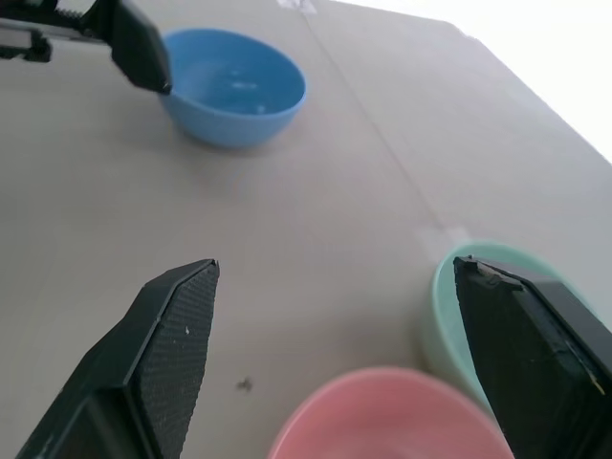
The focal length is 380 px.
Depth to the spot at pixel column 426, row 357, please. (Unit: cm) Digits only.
26.0
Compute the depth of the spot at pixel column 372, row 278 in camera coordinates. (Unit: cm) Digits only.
29.4
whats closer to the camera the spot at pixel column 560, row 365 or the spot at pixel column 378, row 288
spot at pixel column 560, row 365
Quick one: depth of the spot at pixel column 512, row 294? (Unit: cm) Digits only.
7.3
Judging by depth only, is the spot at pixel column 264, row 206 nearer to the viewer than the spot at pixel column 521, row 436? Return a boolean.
False
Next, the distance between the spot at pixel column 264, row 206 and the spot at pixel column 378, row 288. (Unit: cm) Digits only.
11.1
